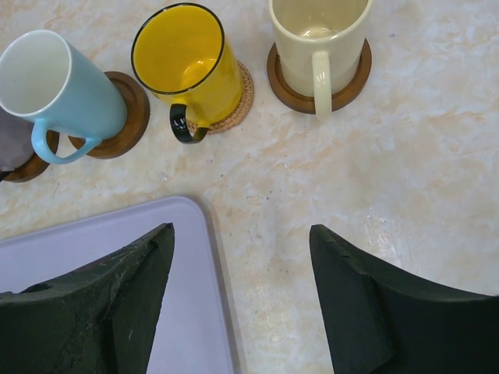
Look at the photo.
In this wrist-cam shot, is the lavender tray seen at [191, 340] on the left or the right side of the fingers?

left

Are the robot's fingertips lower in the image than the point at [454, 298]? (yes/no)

No.

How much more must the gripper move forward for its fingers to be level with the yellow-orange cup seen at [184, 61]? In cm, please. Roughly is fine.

24

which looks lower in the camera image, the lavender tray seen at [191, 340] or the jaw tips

The lavender tray seen at [191, 340].

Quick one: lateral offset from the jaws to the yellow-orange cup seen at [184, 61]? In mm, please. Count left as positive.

+67

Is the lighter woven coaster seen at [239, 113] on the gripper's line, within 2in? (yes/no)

No.

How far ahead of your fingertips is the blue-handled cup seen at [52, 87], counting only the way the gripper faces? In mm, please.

195

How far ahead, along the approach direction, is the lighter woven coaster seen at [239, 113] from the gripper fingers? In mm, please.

198

